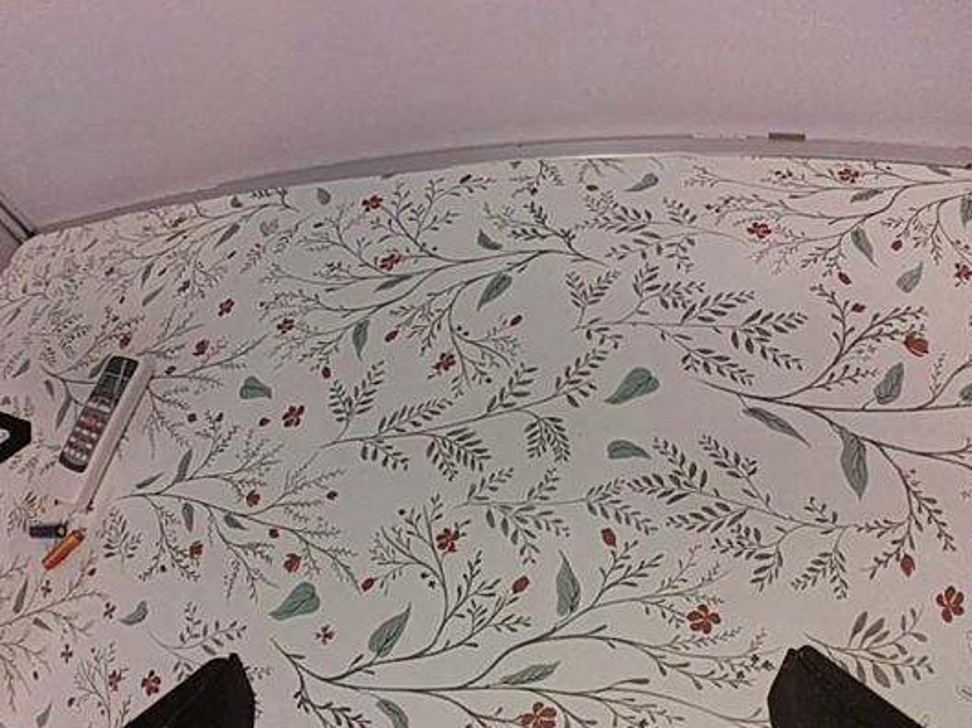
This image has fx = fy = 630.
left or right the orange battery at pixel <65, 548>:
left
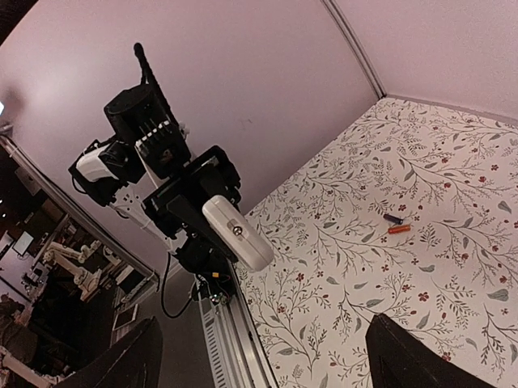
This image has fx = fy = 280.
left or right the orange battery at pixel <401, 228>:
right
